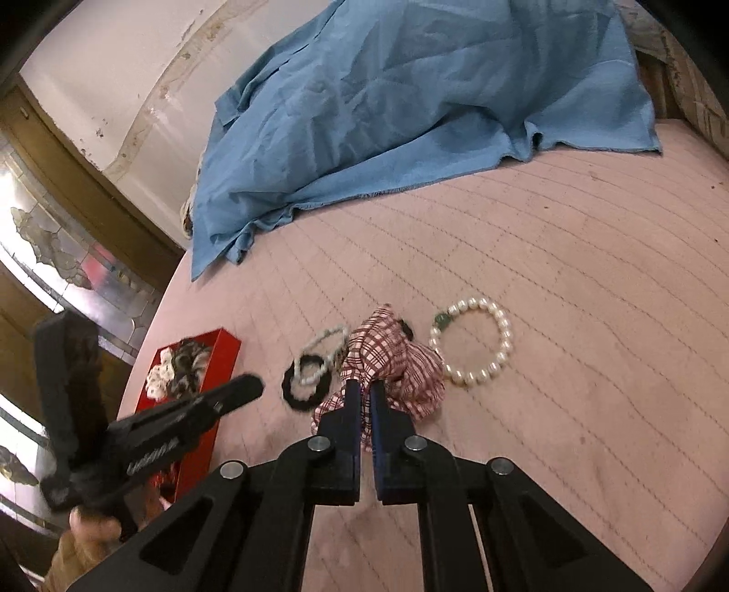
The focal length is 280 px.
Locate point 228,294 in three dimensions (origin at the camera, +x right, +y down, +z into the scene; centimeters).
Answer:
(-23.3, -3.7, 45.6)

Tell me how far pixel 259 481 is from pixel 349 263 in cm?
28.2

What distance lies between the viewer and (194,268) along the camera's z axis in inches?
21.77

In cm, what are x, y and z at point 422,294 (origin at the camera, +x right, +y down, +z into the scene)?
(5.6, -1.9, 24.8)

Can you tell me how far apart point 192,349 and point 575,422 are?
0.416m

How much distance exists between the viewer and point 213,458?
262 mm

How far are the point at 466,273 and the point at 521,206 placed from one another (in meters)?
0.103

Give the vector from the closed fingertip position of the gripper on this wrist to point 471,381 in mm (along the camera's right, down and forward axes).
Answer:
(77, 10, 52)

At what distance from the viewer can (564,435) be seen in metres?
0.127

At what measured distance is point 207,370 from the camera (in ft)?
0.963

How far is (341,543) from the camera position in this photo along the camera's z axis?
15.4cm

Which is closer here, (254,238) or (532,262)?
(532,262)

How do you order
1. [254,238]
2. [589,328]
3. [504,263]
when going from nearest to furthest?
[589,328]
[504,263]
[254,238]

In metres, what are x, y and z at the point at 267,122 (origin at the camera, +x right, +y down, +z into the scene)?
(-0.178, -0.372, 0.423)

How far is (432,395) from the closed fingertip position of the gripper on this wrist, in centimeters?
3.9

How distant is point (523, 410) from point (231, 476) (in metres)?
0.169

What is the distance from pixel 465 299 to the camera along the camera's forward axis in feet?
0.721

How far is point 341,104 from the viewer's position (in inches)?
12.78

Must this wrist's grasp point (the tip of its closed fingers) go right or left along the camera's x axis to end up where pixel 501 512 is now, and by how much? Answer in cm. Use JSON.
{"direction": "right", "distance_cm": 3.2}

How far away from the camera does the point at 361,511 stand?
165 millimetres

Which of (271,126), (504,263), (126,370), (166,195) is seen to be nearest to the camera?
(504,263)

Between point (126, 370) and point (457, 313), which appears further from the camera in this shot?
point (126, 370)

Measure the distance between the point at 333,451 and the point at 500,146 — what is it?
392 millimetres

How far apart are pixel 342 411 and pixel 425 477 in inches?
1.61

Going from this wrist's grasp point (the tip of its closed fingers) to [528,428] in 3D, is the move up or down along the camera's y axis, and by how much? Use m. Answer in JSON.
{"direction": "down", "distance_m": 0.035}

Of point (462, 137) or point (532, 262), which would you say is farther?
point (462, 137)

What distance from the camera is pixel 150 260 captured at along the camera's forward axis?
38.13 inches
